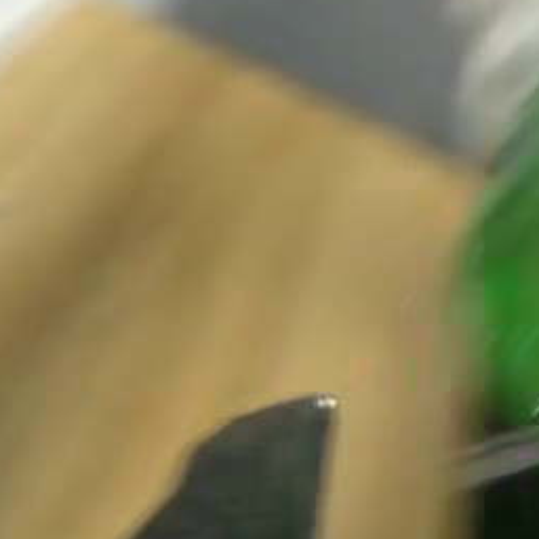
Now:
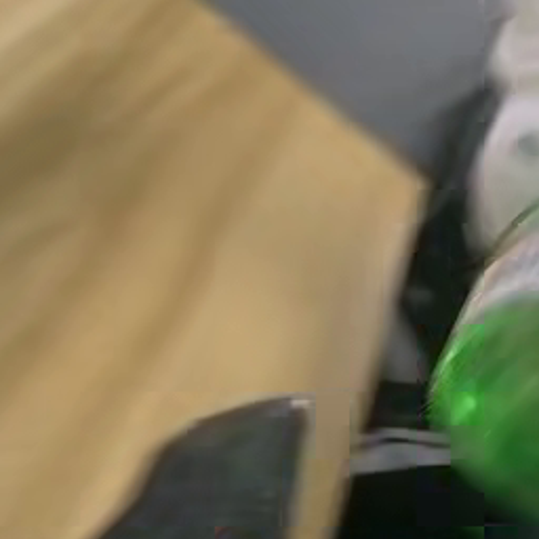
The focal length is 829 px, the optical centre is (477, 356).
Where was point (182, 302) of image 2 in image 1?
[263, 353]
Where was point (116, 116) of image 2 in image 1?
[174, 190]
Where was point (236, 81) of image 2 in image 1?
[282, 130]
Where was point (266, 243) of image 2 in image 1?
[335, 280]
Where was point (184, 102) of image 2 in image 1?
[235, 162]
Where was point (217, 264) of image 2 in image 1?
[291, 310]
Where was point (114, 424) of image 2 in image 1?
hidden
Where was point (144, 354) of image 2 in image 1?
[234, 411]
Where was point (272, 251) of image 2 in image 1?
[342, 287]
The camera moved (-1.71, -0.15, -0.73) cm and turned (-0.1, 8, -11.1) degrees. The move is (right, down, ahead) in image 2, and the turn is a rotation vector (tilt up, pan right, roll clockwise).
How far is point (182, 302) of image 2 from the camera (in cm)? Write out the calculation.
In image 1: (263, 353)
Lens distortion: small
With the camera's turn undone = (263, 353) rotated by (0.1, -8, 11.1) degrees = (140, 297)
Disparity in x = 140 - 182 = -42 px
Pixels from centre = 140 - 477 = -337 px
Depth = (focal length × move right - pixels from centre × move ahead) / disparity = (829 × (-1.71) - (-337) × (-0.73)) / (-42) = (-1417.59 - 246.01) / (-42) = -1663.6 / (-42) = 39.6 cm
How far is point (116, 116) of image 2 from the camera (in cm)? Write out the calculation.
In image 1: (174, 190)
Lens distortion: small
With the camera's turn undone = (174, 190) rotated by (0.1, -8, 11.1) degrees = (77, 108)
Disparity in x = 77 - 116 = -39 px
Pixels from centre = 77 - 477 = -400 px
Depth = (focal length × move right - pixels from centre × move ahead) / disparity = (829 × (-1.71) - (-400) × (-0.73)) / (-39) = (-1417.59 - 292) / (-39) = -1709.59 / (-39) = 43.8 cm
